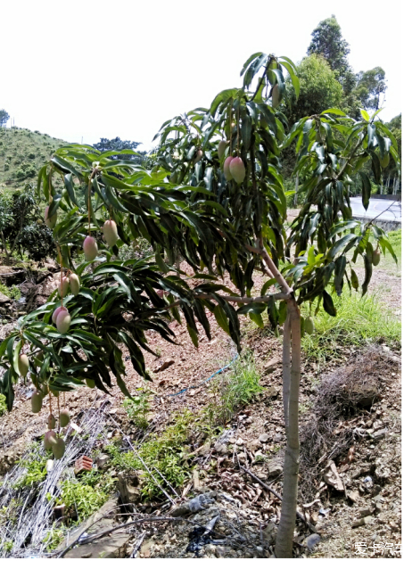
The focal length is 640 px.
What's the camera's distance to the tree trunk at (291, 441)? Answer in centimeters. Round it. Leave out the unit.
265
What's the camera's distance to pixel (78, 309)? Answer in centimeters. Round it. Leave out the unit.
239
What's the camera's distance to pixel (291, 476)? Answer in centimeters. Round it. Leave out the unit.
264
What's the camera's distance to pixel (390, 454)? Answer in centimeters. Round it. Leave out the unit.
305
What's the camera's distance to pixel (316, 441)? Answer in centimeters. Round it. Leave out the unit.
329
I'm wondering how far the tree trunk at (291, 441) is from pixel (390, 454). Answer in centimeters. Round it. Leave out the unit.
67
